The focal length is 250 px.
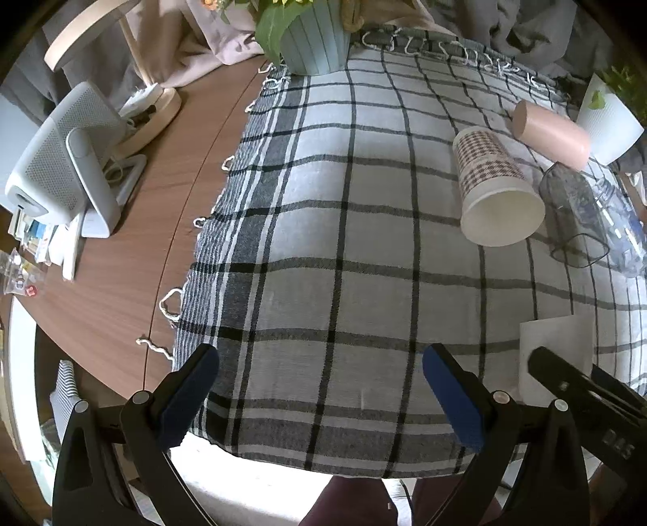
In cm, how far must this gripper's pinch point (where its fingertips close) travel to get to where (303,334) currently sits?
4.7

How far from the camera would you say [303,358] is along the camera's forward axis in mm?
170

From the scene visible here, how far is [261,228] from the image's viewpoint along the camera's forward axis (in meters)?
0.21

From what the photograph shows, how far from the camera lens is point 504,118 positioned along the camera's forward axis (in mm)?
226

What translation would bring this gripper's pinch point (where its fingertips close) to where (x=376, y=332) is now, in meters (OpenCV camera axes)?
(0.040, 0.006, 0.039)

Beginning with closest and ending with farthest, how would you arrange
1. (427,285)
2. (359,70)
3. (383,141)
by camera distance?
(427,285) → (383,141) → (359,70)

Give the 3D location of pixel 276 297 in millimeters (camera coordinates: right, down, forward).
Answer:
(-33, 17, 186)

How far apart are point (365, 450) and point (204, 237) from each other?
8.72 inches

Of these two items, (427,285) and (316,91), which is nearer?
(427,285)

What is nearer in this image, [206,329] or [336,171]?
[206,329]

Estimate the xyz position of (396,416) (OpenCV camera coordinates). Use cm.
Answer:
(5.3, 9.9, 14.9)

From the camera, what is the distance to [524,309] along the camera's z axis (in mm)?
157

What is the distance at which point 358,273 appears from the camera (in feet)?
0.61

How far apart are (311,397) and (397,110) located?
30.7 cm

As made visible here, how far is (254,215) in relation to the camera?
210mm

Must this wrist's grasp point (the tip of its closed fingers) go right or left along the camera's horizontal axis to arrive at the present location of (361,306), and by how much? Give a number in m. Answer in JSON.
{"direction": "right", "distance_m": 0.030}

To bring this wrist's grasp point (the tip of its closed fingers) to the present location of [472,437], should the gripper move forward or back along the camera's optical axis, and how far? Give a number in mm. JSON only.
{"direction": "back", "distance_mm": 74}

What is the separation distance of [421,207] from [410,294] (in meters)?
0.08

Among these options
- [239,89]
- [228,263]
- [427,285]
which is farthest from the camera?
[239,89]

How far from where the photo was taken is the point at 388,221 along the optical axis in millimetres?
195

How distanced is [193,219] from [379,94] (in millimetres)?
271

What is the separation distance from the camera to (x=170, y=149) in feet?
0.91

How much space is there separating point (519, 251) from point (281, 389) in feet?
0.77

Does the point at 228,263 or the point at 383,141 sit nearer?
the point at 228,263

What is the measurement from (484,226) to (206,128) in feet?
1.16

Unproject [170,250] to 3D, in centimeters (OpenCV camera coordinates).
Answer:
(-15.3, -2.5, 22.0)

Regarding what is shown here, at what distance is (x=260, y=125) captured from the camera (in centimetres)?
25.3
